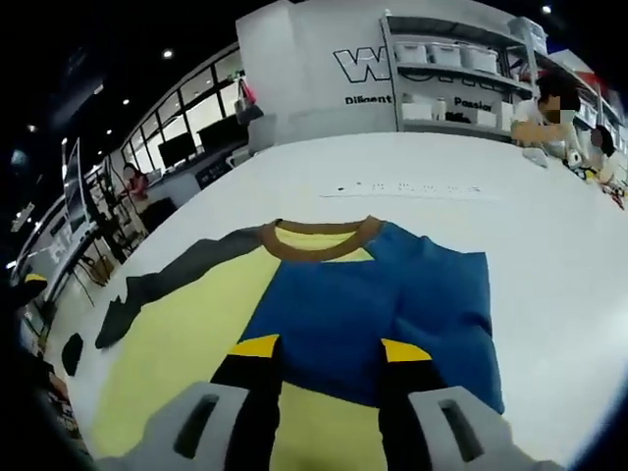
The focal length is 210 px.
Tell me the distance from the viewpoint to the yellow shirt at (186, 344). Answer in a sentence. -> Along the camera's viewing axis, the yellow shirt at (186, 344) is 14.1 cm out.
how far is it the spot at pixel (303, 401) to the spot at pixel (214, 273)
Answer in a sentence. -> The 3D distance between the spot at pixel (303, 401) and the spot at pixel (214, 273) comes to 17.2 cm.
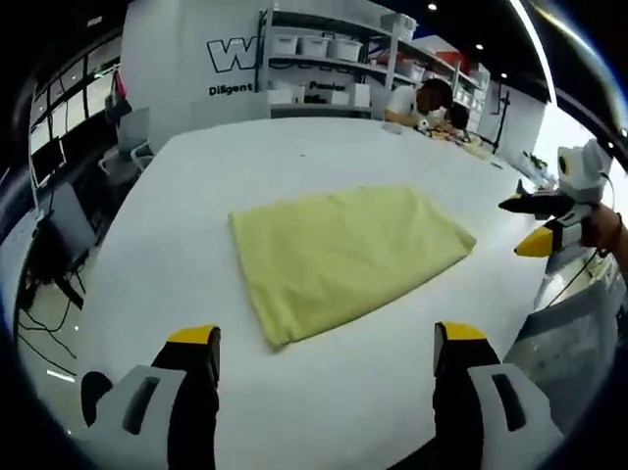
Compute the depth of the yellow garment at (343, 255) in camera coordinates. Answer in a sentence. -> The yellow garment at (343, 255) lies at roughly 26.7 cm from the camera.
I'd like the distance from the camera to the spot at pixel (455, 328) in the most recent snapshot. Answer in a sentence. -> The spot at pixel (455, 328) in the most recent snapshot appears at a camera distance of 8.4 cm.
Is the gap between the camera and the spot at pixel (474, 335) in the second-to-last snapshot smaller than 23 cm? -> Yes.
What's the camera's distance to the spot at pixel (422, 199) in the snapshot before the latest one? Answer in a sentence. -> The depth at the spot at pixel (422, 199) in the snapshot before the latest one is 26.2 cm.
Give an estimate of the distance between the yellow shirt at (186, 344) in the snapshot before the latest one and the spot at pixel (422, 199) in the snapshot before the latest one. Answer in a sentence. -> A straight line from the yellow shirt at (186, 344) in the snapshot before the latest one to the spot at pixel (422, 199) in the snapshot before the latest one would be 32.7 cm long.
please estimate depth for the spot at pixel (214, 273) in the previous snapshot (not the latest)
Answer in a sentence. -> The estimated depth of the spot at pixel (214, 273) in the previous snapshot (not the latest) from the camera is 21.2 cm.
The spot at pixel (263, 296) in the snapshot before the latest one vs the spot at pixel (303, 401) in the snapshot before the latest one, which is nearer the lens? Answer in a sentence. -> Between the spot at pixel (263, 296) in the snapshot before the latest one and the spot at pixel (303, 401) in the snapshot before the latest one, the lens is nearest to the spot at pixel (303, 401) in the snapshot before the latest one.
